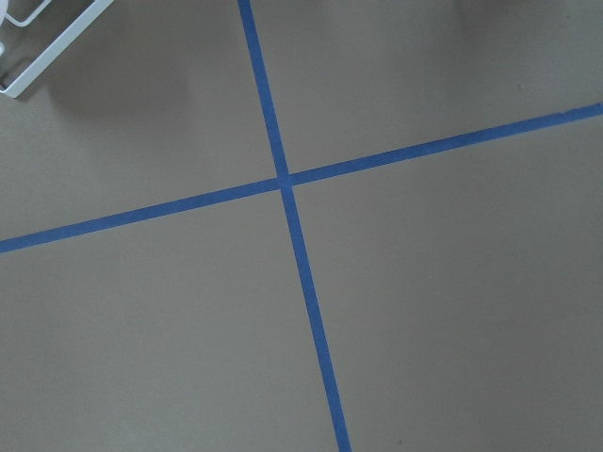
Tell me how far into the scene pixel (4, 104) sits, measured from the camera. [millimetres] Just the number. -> 360
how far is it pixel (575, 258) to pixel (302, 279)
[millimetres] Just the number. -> 222
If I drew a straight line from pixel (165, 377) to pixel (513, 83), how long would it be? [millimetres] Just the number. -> 372
